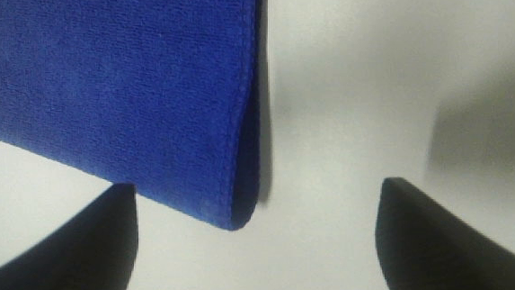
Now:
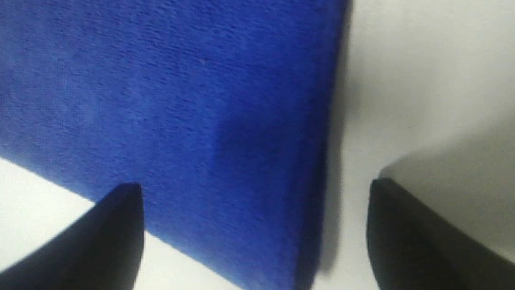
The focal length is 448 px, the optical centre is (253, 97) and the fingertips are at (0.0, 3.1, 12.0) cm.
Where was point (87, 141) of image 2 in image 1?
[71, 115]
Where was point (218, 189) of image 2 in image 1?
[173, 140]
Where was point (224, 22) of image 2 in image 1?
[174, 1]
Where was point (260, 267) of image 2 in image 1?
[204, 195]
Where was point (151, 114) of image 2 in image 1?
[122, 85]
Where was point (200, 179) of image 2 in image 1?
[160, 134]
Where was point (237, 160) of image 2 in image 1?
[188, 114]
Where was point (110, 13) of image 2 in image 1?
[87, 4]
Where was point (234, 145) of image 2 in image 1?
[186, 102]
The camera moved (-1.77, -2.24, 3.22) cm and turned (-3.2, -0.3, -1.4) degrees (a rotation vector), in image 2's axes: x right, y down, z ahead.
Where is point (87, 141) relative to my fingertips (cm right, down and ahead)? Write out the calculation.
In image 1: (71, 115)
Lens distortion: small
With the camera's turn undone = (71, 115) rotated by (3.2, 0.3, 1.4) degrees = (74, 86)
Disparity in y = 86 - 141 = -55 px
Pixels from centre = 86 - 97 = -11 px
Depth = (focal length * move down - pixels from centre * move ahead) / disparity = (448 * (-2.24) - (-11) * 3.22) / (-55) = (-1003.52 - (-35.42)) / (-55) = -968.1 / (-55) = 17.6 cm
Right of the camera = (x - centre x) * depth / focal length = (87 - 253) * 17.6 / 448 = -6.5 cm
Down from the camera = (y - centre y) * depth / focal length = (141 - 97) * 17.6 / 448 = 1.7 cm
Offset = (right, down, depth) - fingertips = (-6.5, 1.7, 17.6) - (0.0, 3.1, 12.0) = (-6.5, -1.4, 5.6) cm
Would the fingertips close on that exact spot? no
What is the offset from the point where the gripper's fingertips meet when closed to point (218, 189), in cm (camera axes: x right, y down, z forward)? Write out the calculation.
In image 1: (173, 140)
Lens distortion: small
With the camera's turn undone = (173, 140) rotated by (3.2, 0.3, 1.4) degrees = (175, 113)
Disparity in y = 113 - 189 = -76 px
Pixels from centre = 113 - 97 = 16 px
Depth = (focal length * move down - pixels from centre * move ahead) / disparity = (448 * (-2.24) - 16 * 3.22) / (-76) = (-1003.52 - 51.52) / (-76) = -1055.04 / (-76) = 13.9 cm
Right of the camera = (x - centre x) * depth / focal length = (218 - 253) * 13.9 / 448 = -1.1 cm
Down from the camera = (y - centre y) * depth / focal length = (189 - 97) * 13.9 / 448 = 2.9 cm
Offset = (right, down, depth) - fingertips = (-1.1, 2.9, 13.9) - (0.0, 3.1, 12.0) = (-1.1, -0.2, 1.9) cm
Would the fingertips close on that exact spot? no
